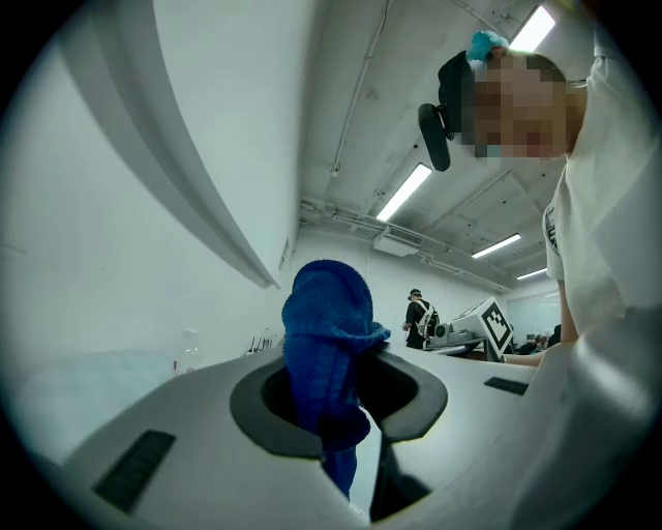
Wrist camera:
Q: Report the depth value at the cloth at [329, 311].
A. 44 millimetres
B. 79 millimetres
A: B. 79 millimetres
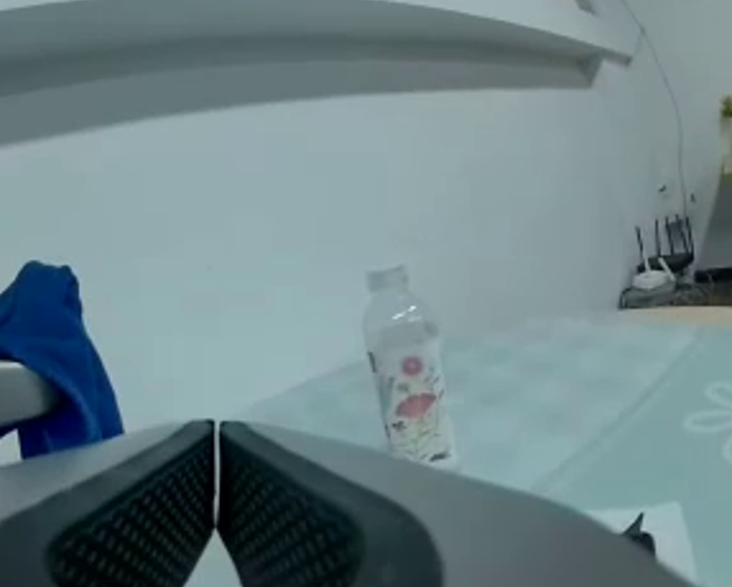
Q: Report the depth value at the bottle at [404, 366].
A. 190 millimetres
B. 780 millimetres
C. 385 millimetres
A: C. 385 millimetres
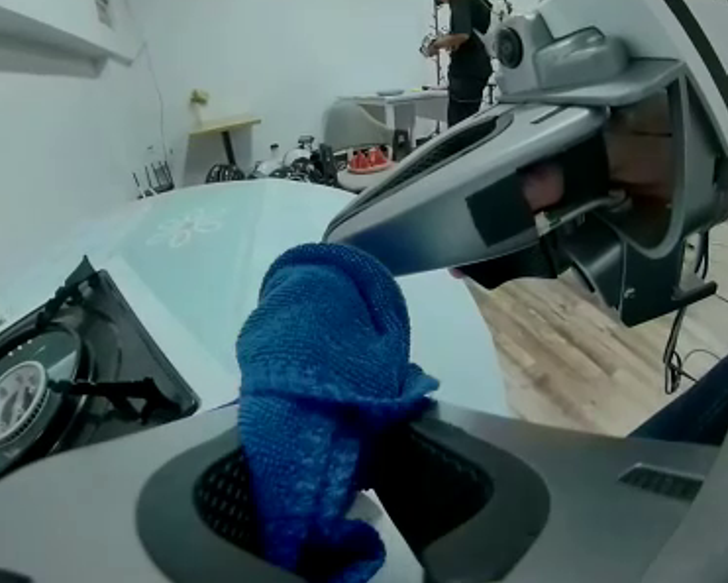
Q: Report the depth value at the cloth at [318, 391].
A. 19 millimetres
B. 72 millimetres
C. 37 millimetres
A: B. 72 millimetres
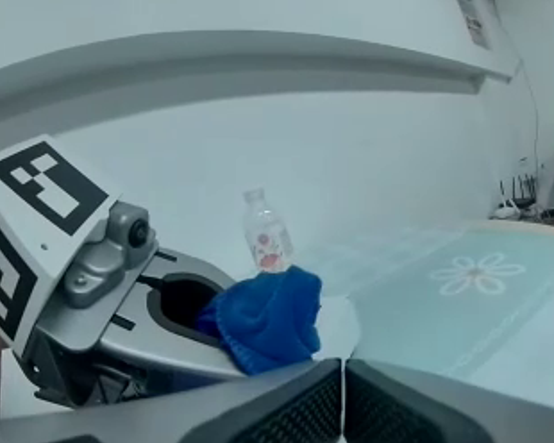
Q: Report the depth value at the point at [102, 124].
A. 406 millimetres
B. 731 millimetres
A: B. 731 millimetres
